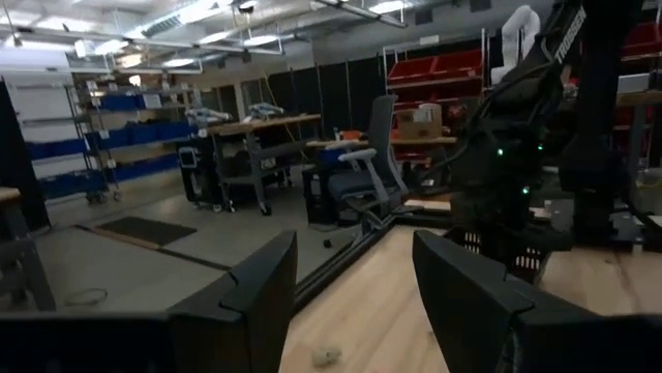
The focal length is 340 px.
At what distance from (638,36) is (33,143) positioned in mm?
6471

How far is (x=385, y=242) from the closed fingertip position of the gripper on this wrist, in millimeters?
587

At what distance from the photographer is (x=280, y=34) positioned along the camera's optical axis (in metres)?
5.323

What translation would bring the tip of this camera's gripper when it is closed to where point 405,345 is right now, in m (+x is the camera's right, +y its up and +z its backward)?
(0.075, -0.164, -0.282)

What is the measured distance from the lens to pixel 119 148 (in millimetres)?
4836

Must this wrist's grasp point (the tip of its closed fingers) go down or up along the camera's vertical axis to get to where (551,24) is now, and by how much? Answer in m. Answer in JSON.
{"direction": "up", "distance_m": 0.253}

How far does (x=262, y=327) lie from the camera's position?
66 mm

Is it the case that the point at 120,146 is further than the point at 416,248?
Yes

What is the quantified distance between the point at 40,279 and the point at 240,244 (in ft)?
4.419

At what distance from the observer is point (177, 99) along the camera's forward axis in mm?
5489

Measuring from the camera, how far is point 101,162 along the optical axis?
471.9 cm

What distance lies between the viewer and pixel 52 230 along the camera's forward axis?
12.750 feet

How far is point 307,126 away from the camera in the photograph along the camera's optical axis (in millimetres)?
4238

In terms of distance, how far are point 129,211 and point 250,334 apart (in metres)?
5.046

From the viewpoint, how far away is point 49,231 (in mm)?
3845

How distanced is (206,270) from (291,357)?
2.335 metres

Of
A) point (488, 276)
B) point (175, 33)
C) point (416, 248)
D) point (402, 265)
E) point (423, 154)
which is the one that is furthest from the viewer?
point (175, 33)

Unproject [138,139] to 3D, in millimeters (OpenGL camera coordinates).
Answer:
(-2914, 748, -4969)

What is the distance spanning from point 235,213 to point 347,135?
1.626 meters

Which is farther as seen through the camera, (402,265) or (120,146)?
(120,146)

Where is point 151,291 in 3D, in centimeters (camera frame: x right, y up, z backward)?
(-124.2, -69.7, -227.2)

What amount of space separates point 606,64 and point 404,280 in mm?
460

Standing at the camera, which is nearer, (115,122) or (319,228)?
(319,228)

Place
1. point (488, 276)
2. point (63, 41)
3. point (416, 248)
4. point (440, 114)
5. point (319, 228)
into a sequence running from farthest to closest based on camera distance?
point (63, 41)
point (319, 228)
point (440, 114)
point (416, 248)
point (488, 276)

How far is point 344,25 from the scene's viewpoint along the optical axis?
5.123 metres

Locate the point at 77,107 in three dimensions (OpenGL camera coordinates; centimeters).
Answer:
(-361.0, 115.7, -466.9)

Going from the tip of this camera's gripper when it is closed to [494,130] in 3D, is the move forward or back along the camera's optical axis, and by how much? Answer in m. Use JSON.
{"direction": "forward", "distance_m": 0.289}
